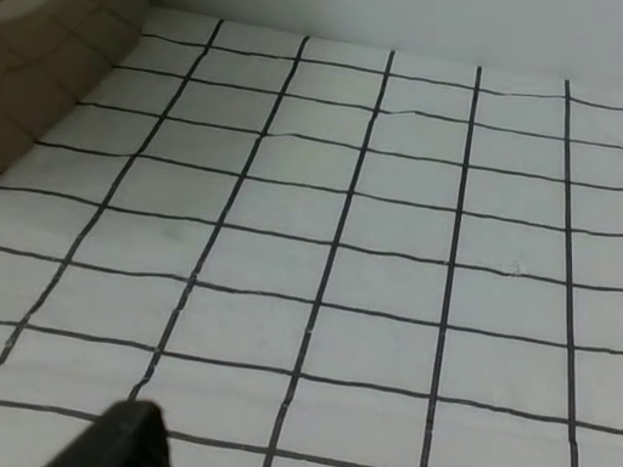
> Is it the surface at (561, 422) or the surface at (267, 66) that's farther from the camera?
The surface at (267, 66).
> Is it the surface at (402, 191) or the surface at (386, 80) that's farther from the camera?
The surface at (386, 80).
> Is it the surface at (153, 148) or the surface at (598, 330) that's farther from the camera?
The surface at (153, 148).
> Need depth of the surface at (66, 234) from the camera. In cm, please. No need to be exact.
44 cm.
